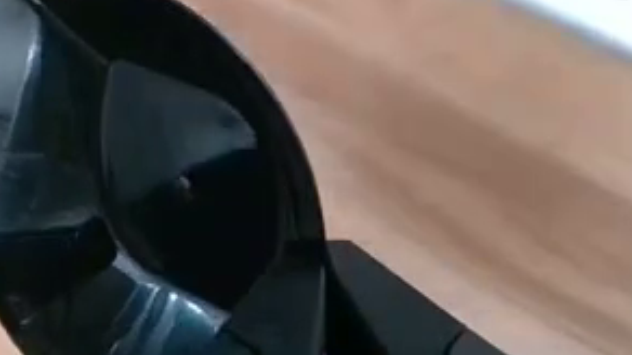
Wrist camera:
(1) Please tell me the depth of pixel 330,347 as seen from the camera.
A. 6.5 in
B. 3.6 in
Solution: B.
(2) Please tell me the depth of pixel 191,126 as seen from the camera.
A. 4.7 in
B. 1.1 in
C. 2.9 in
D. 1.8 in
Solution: A.
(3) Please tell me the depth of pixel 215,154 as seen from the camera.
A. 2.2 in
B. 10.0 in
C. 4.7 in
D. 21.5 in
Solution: C.
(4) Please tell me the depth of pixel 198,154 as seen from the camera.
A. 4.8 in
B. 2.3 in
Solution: A.
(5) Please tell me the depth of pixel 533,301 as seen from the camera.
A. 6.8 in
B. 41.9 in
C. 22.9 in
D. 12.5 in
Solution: D.
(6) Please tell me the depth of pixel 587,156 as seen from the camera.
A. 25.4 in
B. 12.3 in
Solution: B.
